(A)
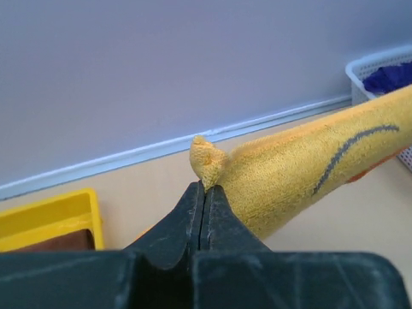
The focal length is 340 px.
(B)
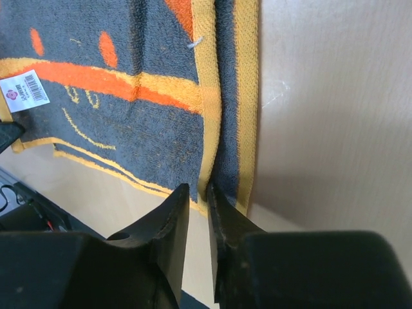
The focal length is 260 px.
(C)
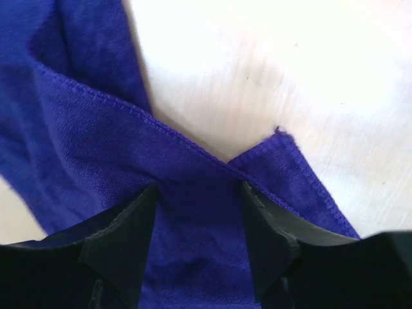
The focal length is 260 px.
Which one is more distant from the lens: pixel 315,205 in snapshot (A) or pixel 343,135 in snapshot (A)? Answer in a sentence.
Comparing pixel 315,205 in snapshot (A) with pixel 343,135 in snapshot (A), the object at greater depth is pixel 315,205 in snapshot (A).
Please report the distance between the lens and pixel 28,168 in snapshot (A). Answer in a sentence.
Pixel 28,168 in snapshot (A) lies at roughly 70.5 centimetres from the camera.
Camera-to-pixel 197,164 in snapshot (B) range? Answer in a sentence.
By my estimate, pixel 197,164 in snapshot (B) is 15.1 centimetres from the camera.
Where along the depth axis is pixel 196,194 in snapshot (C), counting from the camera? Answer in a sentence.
From the lens, pixel 196,194 in snapshot (C) is about 14.9 centimetres away.
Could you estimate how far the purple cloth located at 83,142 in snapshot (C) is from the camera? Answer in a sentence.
The distance from the camera to the purple cloth located at 83,142 in snapshot (C) comes out to 13.8 centimetres.
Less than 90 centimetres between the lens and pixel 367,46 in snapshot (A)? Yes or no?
yes
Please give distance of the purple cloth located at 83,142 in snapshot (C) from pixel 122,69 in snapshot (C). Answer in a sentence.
A straight line from the purple cloth located at 83,142 in snapshot (C) to pixel 122,69 in snapshot (C) would be 4.4 centimetres long.
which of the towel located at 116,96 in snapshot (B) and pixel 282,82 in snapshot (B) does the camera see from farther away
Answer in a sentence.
Checking the towel located at 116,96 in snapshot (B) against pixel 282,82 in snapshot (B), the farther from the camera turns out to be the towel located at 116,96 in snapshot (B).
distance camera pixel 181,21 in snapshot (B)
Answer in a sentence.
In camera coordinates, pixel 181,21 in snapshot (B) has a depth of 11.1 centimetres.
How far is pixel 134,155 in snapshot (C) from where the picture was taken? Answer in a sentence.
Measured from the camera, pixel 134,155 in snapshot (C) is 14.3 centimetres away.
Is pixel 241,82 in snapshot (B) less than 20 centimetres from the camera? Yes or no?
yes
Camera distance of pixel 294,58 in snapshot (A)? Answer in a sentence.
Seen from the camera, pixel 294,58 in snapshot (A) lies at a depth of 69.4 centimetres.
